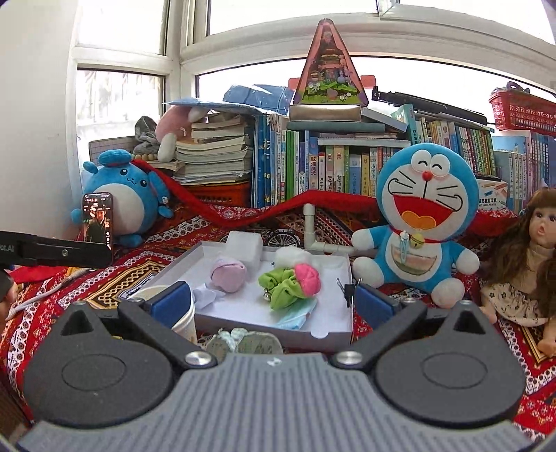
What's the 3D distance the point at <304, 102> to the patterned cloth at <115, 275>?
Around 57.5 centimeters, point to point.
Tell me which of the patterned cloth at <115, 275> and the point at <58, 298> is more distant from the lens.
It would be the patterned cloth at <115, 275>.
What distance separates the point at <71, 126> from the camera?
Roughly 47.5 centimeters from the viewpoint.
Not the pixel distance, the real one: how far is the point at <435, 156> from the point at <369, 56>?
Straight line: 47.3 centimeters.
